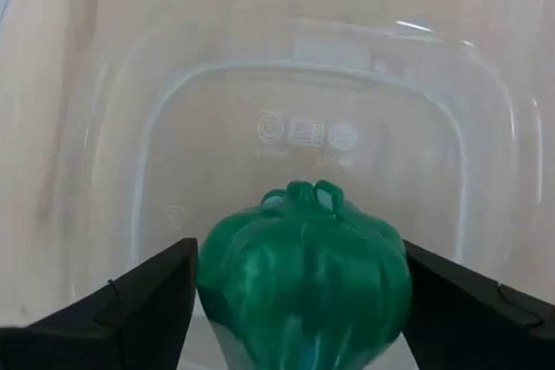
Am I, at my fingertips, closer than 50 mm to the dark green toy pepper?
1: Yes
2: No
1
